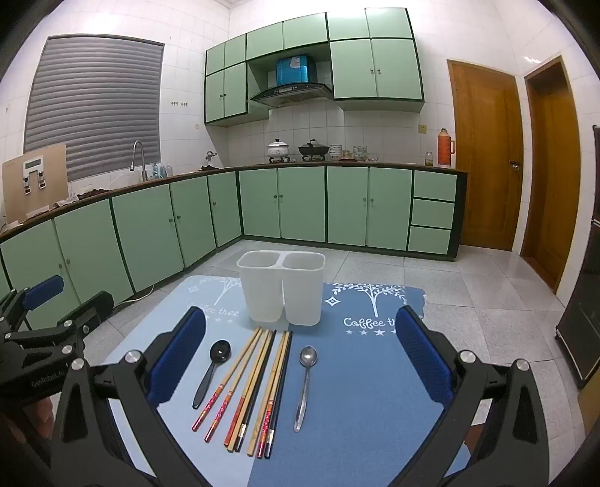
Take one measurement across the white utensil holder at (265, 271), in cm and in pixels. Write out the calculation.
Actual size ≈ 14.3 cm
Edge pixels: (241, 283), (322, 289)
Apparent size = √((322 - 241)² + (289 - 283)²) = 81 px
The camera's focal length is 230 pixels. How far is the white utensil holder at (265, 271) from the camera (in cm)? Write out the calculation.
Distance = focal length · actual size / apparent size = 230 · 14.3 / 81 = 40.6 cm
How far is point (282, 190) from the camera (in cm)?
212.5
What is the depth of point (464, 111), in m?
1.603
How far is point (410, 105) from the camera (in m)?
1.624
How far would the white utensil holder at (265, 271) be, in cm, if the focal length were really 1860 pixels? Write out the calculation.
Distance = focal length · actual size / apparent size = 1860 · 14.3 / 81 = 328.4 cm
